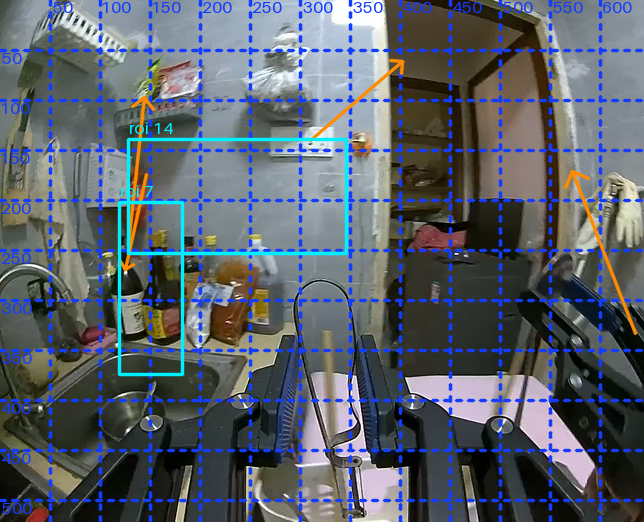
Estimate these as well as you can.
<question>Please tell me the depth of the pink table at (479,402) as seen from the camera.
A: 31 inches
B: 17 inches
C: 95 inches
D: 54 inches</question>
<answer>B</answer>
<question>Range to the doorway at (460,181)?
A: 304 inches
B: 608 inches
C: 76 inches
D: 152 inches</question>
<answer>C</answer>
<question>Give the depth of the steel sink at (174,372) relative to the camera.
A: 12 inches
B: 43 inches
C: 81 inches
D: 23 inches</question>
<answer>D</answer>
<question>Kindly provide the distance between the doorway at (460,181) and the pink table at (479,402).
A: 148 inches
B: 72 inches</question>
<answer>B</answer>
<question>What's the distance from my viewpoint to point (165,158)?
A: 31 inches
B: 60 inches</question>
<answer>A</answer>
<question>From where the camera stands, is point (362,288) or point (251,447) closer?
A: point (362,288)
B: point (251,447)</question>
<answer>B</answer>
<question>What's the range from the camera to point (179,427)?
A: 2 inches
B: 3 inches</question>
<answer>B</answer>
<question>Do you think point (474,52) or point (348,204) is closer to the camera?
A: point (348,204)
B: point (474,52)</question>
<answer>A</answer>
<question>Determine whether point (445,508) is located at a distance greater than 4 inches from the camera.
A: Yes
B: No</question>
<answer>B</answer>
